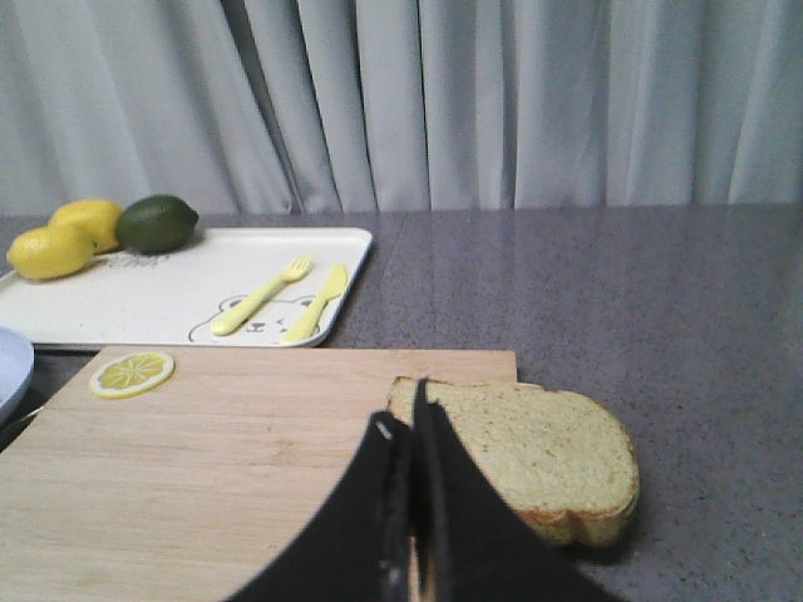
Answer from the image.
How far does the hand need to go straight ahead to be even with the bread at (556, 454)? 18.5 cm
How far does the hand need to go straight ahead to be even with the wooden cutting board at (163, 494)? 18.9 cm
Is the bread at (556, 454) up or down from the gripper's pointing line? down
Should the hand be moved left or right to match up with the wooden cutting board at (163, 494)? left
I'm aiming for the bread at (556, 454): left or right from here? right
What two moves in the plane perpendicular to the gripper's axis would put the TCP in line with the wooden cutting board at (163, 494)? 13.6 cm left; 16.2 cm down
